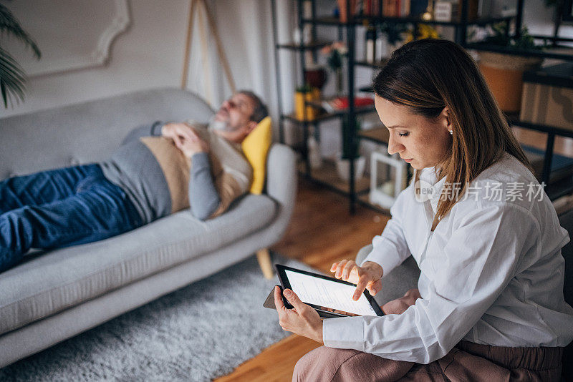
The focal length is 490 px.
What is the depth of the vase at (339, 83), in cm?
308.5
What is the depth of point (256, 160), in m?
2.293
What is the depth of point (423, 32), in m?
2.451
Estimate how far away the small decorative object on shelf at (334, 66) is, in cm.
304.5
